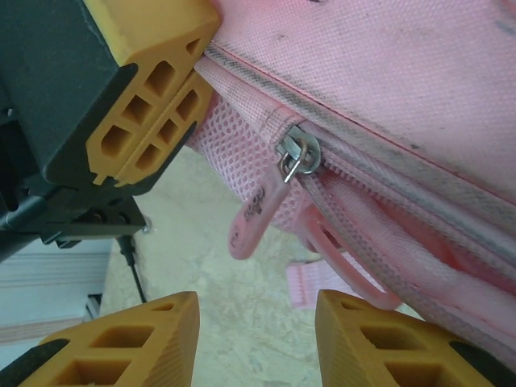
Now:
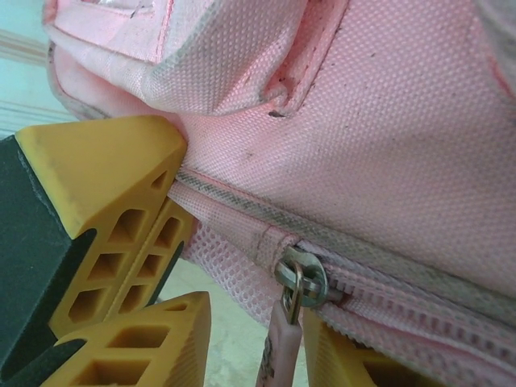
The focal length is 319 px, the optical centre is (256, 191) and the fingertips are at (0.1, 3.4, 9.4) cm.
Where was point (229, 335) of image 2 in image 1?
[212, 250]
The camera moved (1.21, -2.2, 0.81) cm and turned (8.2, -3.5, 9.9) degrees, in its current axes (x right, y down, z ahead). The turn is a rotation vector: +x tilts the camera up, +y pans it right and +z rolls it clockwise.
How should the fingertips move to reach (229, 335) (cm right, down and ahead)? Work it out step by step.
Match in image 1: (212, 250)
Lens distortion: small
Without the rotation = (212, 250) rotated by (-8.2, 3.5, -9.9) degrees = (245, 303)
Shift in y = 303 - 335 = -32 px
Pixels from centre = 303 - 191 = 112 px
Depth = (focal length * move down - pixels from centre * move ahead) / shift = (319 * (-2.2) - 112 * 0.81) / (-32) = (-701.8 - 90.72) / (-32) = -792.52 / (-32) = 24.8 cm
Right of the camera = (x - centre x) * depth / focal length = (229 - 256) * 24.8 / 319 = -2.1 cm
Down from the camera = (y - centre y) * depth / focal length = (335 - 191) * 24.8 / 319 = 11.2 cm
Offset = (right, down, depth) - fingertips = (-2.1, 11.2, 24.8) - (0.1, 3.4, 9.4) = (-2.2, 7.8, 15.4) cm
If I closed now, would that point be between the fingertips? no
